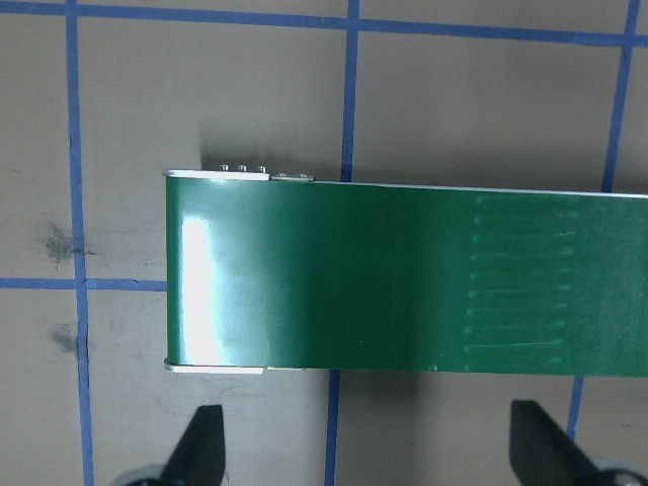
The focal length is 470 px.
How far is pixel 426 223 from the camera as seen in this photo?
363 millimetres

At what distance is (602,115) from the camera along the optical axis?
42.3 cm

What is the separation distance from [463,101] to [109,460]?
0.48 m

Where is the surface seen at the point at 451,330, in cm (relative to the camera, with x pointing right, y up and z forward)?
(9.7, -7.2, 37.5)

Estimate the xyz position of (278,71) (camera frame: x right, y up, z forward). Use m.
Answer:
(-0.044, 0.148, 0.410)

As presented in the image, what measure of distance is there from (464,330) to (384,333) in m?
0.06

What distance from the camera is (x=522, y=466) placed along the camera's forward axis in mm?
136

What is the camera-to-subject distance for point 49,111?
40.9 centimetres

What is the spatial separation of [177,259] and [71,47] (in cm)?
21.3

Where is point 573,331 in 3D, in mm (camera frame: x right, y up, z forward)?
(198, -74, 379)

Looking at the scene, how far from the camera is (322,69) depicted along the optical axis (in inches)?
16.15

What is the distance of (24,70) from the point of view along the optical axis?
403 millimetres

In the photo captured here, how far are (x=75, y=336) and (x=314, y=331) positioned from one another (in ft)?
0.78

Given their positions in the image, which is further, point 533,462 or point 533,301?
point 533,301

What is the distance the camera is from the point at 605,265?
0.37 m

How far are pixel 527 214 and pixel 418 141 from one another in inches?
4.56

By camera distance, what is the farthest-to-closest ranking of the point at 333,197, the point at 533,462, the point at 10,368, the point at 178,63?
the point at 10,368
the point at 178,63
the point at 333,197
the point at 533,462

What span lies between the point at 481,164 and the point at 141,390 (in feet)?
1.26

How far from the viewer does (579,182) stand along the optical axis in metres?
0.43

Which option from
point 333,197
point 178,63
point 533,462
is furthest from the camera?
point 178,63

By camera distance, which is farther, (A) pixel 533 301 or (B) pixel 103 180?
(B) pixel 103 180

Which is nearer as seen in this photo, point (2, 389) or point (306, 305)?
point (306, 305)

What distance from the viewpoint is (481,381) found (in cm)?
45.9
